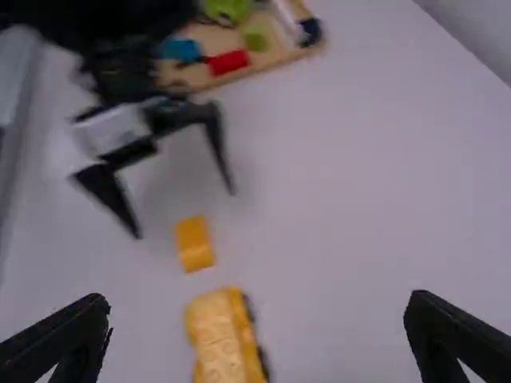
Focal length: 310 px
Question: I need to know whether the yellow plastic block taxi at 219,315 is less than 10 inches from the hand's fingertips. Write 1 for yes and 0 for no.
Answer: 1

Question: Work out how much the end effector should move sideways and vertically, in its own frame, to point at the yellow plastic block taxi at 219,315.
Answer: 1.3 inches left and 5.4 inches down

